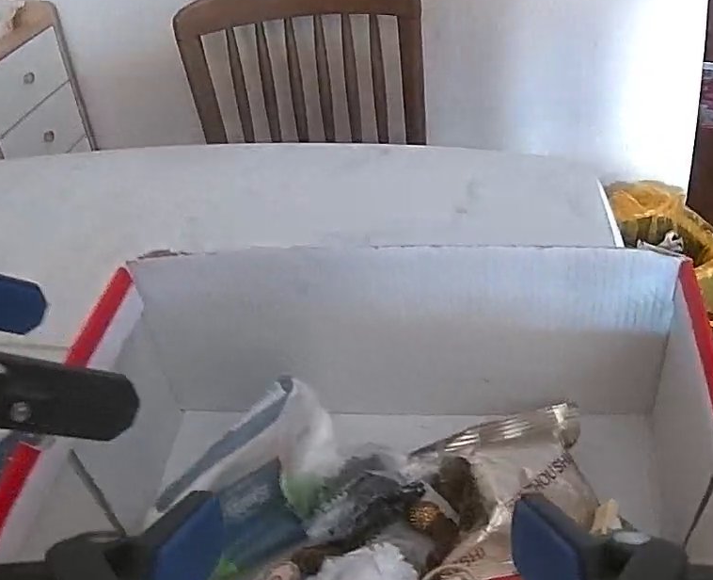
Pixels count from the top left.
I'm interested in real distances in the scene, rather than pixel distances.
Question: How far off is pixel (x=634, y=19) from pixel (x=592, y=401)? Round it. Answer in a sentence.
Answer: The distance from pixel (x=592, y=401) to pixel (x=634, y=19) is 1.05 m.

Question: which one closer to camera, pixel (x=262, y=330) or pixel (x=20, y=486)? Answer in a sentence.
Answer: Between pixel (x=262, y=330) and pixel (x=20, y=486), the lens is nearest to pixel (x=20, y=486).

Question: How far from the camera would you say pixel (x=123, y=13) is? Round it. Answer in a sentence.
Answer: Pixel (x=123, y=13) appears at a camera distance of 1.33 m.

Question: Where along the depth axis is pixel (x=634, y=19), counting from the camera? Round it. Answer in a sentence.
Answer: Pixel (x=634, y=19) appears at a camera distance of 1.15 m.

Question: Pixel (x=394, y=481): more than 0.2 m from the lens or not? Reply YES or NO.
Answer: YES

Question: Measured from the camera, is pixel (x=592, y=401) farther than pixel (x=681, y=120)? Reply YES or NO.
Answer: NO

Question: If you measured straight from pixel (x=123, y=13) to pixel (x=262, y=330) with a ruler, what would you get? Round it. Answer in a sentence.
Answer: The segment joining pixel (x=123, y=13) and pixel (x=262, y=330) has a length of 1.21 m.

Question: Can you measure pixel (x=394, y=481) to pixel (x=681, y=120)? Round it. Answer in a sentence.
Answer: distance from pixel (x=394, y=481) to pixel (x=681, y=120) is roughly 1.21 m

